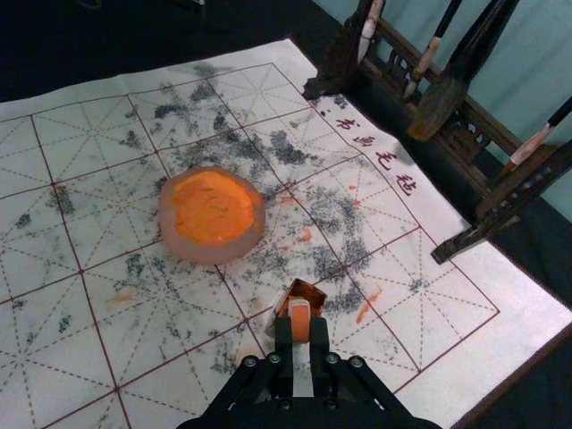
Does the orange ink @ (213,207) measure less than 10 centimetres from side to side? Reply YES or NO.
YES.

